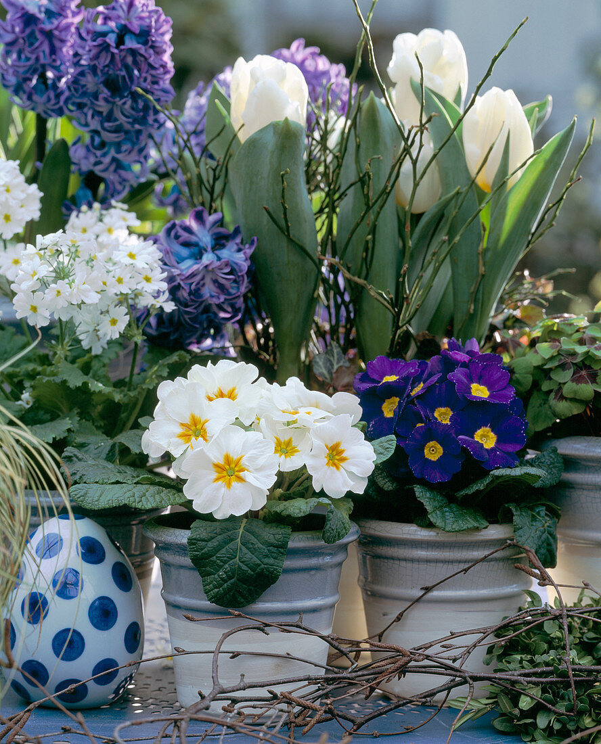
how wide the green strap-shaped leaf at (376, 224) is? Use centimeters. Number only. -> 3.6
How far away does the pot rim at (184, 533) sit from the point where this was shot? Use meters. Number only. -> 0.585
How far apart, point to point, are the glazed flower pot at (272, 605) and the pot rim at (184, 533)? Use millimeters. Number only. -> 57
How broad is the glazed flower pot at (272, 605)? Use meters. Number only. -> 0.096
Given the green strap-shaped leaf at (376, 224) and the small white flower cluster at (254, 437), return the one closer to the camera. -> small white flower cluster
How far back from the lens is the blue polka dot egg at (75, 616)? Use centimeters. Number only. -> 56.9
